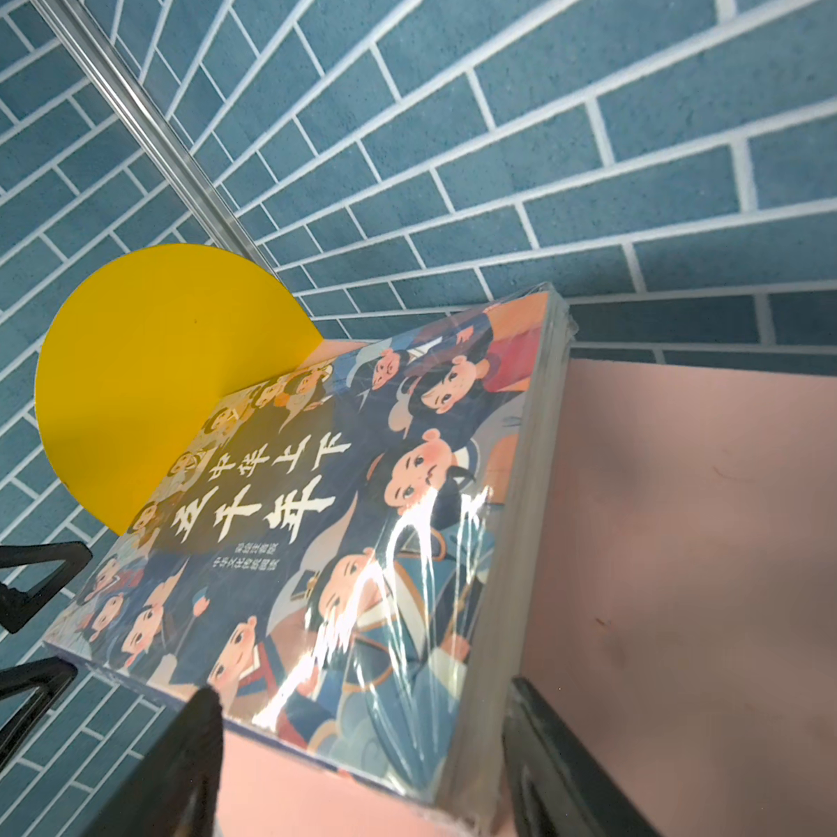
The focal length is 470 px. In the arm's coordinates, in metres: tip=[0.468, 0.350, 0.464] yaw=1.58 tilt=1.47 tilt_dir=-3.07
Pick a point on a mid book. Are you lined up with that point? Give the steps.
Mid book: at (317, 573)
Where the gripper would land if it went straight down: (388, 743)
Gap right in the image ≈ -0.023 m
Gap up in the image ≈ 0.056 m
Image right, in the arm's axes = (cos(yaw), sin(yaw)) = (cos(1.58), sin(1.58)) = (-0.009, 1.000)
Image up, in the arm's axes = (-sin(yaw), cos(yaw)) = (-1.000, -0.009)
Move = gap right · image right + gap up · image up = -0.023 · (-0.009, 1.000) + 0.056 · (-1.000, -0.009) = (-0.056, -0.024) m
Target = tip + move = (0.468, 0.350) + (-0.056, -0.024) = (0.412, 0.326) m
Length of the move = √((-0.056)² + (-0.024)²) = 0.061 m
Lined up (within 0.02 m)? 0.061 ≥ 0.02, so no
